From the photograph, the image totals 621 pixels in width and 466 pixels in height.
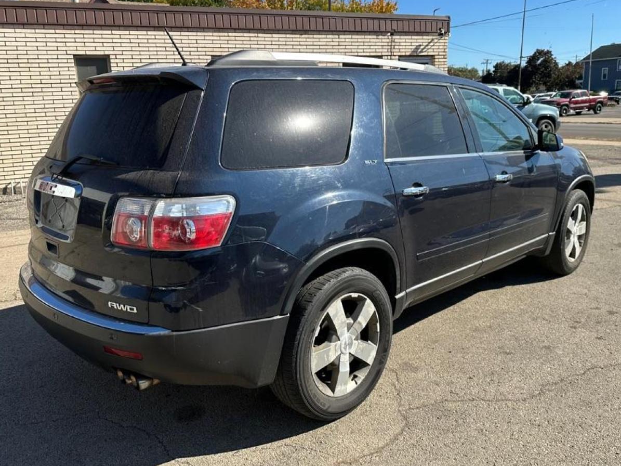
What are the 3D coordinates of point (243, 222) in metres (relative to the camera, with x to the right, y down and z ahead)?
(-0.30, -0.05, 2.43)

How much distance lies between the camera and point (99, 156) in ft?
8.93

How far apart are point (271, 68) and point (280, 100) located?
18 centimetres

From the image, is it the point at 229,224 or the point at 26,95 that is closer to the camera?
the point at 229,224

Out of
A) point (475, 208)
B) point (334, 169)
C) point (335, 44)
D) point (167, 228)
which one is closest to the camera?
point (167, 228)

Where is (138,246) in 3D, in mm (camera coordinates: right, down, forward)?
(-750, 57, 2372)

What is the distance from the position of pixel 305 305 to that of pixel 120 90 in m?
1.48

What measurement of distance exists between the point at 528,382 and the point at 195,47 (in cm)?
934

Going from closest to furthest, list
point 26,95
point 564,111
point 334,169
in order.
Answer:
1. point 334,169
2. point 26,95
3. point 564,111

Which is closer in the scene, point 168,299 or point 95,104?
point 168,299

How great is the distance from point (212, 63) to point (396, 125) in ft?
3.91

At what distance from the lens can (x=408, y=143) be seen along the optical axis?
132 inches

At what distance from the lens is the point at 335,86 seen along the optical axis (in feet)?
9.89

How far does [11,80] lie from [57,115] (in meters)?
0.89

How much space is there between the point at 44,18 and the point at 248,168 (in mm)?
8830

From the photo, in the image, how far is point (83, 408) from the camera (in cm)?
313

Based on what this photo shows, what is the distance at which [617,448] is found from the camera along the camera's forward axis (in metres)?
2.67

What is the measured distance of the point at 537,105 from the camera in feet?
59.6

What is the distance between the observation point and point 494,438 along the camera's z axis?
2.77 meters

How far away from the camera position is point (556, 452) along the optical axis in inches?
105

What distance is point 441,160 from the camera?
3.53 m

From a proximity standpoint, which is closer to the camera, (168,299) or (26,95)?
(168,299)

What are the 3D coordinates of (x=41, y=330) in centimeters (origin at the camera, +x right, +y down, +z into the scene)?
(-205, 74, 415)
